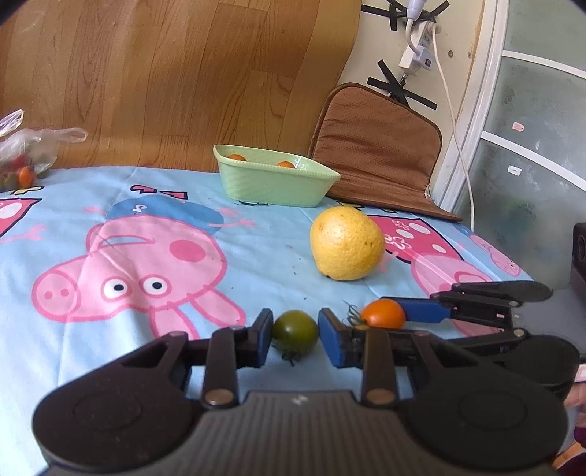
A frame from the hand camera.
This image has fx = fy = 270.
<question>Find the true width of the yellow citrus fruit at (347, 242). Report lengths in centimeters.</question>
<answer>Width-wise, the yellow citrus fruit at (347, 242) comes in at 5.9 cm.</answer>
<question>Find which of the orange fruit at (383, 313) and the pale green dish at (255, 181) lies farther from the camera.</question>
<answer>Of the orange fruit at (383, 313) and the pale green dish at (255, 181), the one with the larger depth is the pale green dish.</answer>
